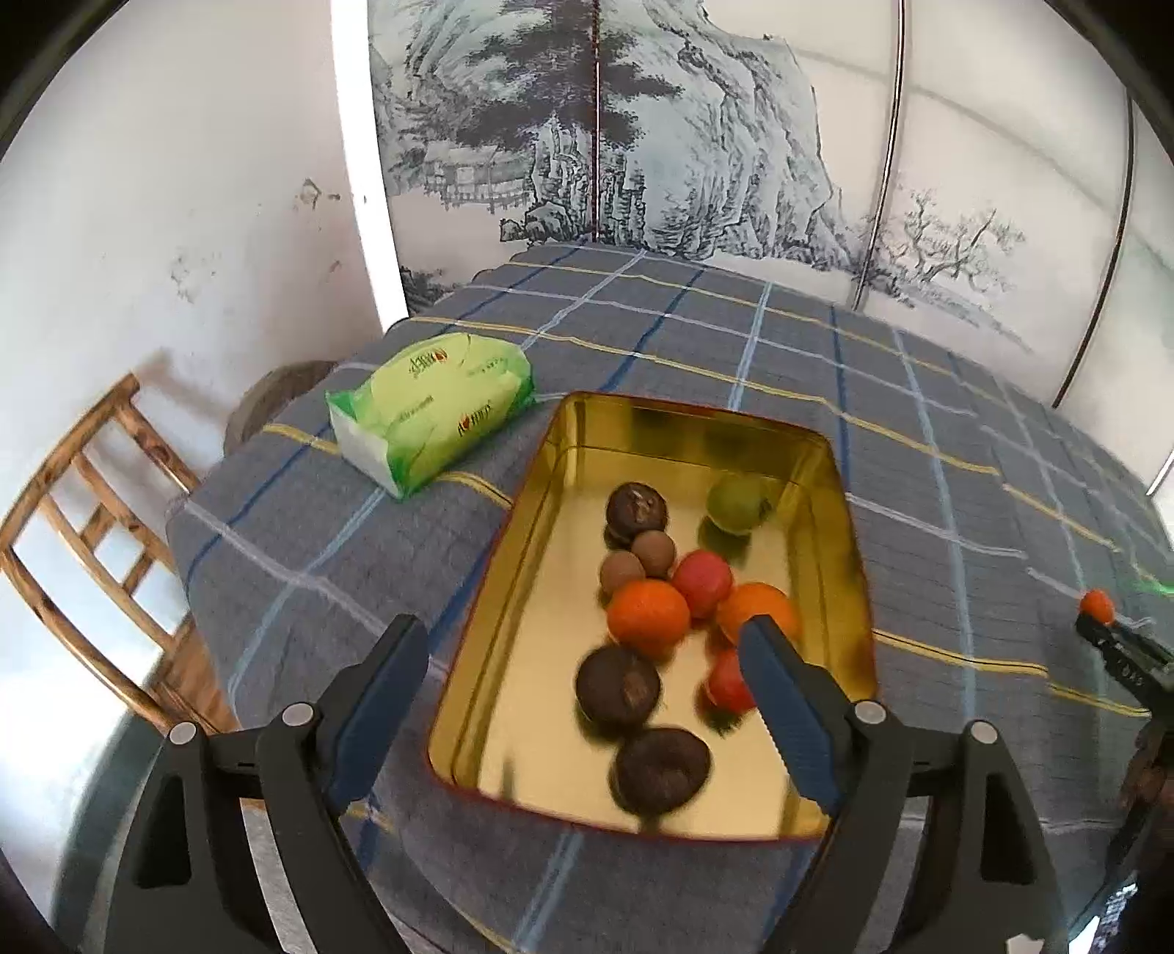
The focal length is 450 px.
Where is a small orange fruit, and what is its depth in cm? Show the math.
Location: (646, 610)
Edge pixels: (634, 648), (664, 582)
Apparent span = √((664 - 634)² + (648 - 582)²) = 72 px
Actual span ≈ 3.3 cm
Distance = focal length · actual span / apparent span = 450 · 3.3 / 72 = 20.6 cm
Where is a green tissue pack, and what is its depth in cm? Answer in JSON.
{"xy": [446, 392], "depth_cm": 28.3}
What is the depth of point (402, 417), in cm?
26.3
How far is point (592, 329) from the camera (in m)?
0.451
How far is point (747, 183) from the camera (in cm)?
57.8
